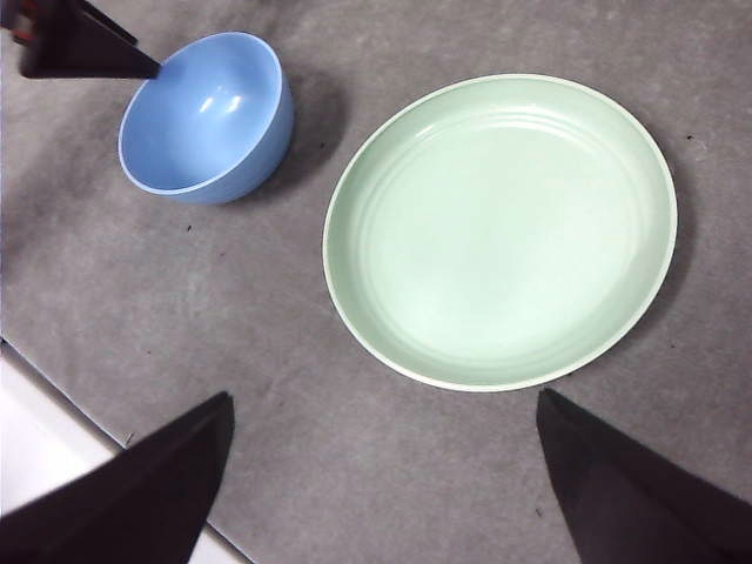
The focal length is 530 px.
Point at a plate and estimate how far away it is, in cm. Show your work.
Location: (499, 229)
Edge pixels: (323, 233), (676, 233)
Size in pixels = 676 - 323 = 353 px
Physical size ~ 19.8 cm
Distance from the camera = focal length * physical size / size in pixels = 530 * 19.8 / 353 = 29.7 cm
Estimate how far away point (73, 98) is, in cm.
51.9
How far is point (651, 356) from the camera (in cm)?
27.5
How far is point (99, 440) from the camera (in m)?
0.362
